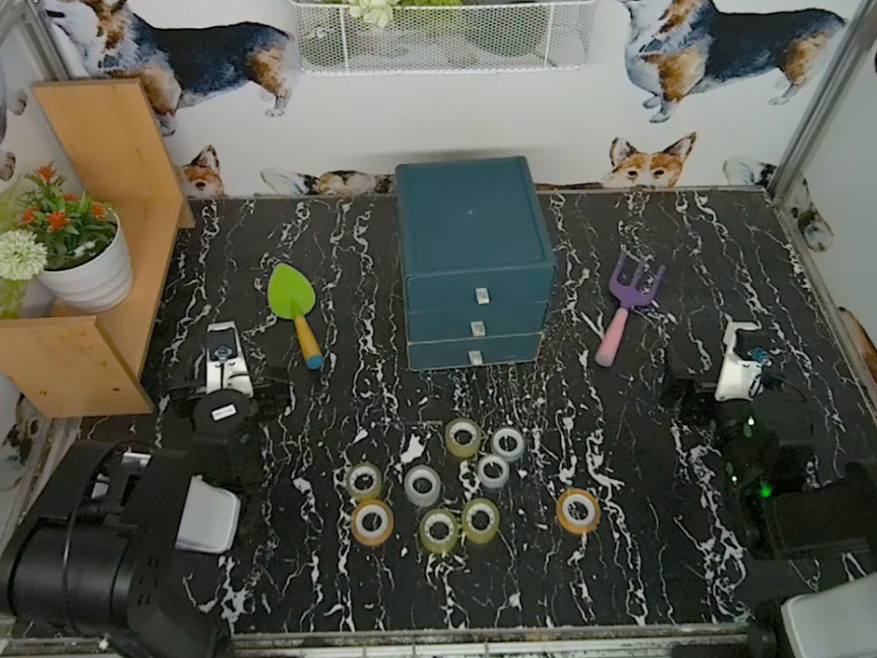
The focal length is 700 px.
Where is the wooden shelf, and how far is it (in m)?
(129, 157), 1.073 m
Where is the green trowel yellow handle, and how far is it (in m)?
(290, 294), 1.100 m
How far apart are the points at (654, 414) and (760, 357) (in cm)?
24.3
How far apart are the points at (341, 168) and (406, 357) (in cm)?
40.8
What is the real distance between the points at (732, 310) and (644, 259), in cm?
15.5
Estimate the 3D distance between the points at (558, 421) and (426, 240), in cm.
32.0
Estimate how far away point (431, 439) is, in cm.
94.9
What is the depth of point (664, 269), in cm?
111.5
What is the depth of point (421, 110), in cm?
114.9
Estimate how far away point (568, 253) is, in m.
1.158
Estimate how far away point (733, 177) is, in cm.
127.2
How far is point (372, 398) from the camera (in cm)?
99.0
